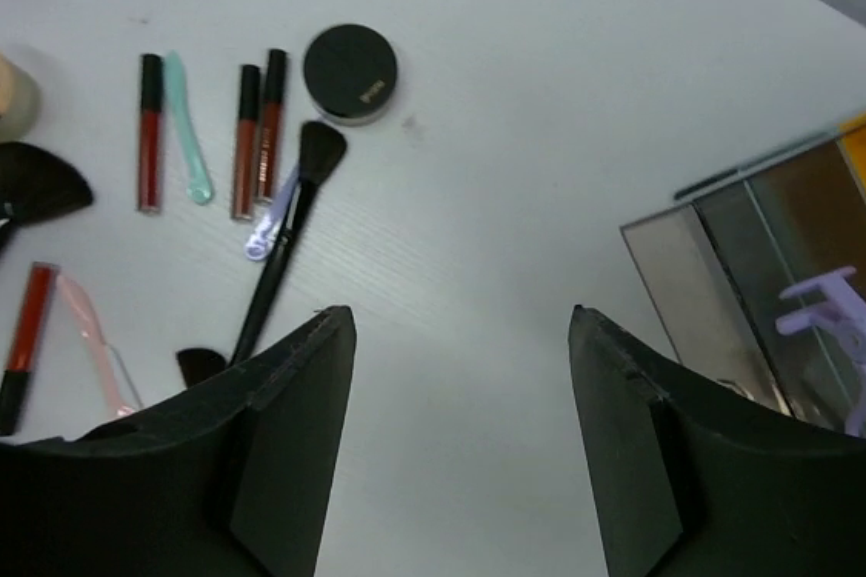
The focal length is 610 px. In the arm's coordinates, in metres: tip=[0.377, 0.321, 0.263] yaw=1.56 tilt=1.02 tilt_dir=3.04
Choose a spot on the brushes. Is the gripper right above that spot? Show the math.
Brushes: pixel (282, 254)
Going straight down, the gripper lands at: (410, 326)
Offset right in the image ≈ -0.081 m
Offset up in the image ≈ 0.045 m
Image right, in the arm's axes = (cos(yaw), sin(yaw)) = (cos(1.56), sin(1.56)) = (0.011, 1.000)
Image up, in the arm's axes = (-sin(yaw), cos(yaw)) = (-1.000, 0.011)
Move = offset right · image right + offset up · image up = -0.081 · (0.011, 1.000) + 0.045 · (-1.000, 0.011) = (-0.046, -0.081) m
Target = tip + move = (0.377, 0.321) + (-0.046, -0.081) = (0.331, 0.240) m
Distance to move = √((-0.046)² + (-0.081)²) = 0.093 m
Lined up (within 0.02 m)? 0.093 ≥ 0.02, so no
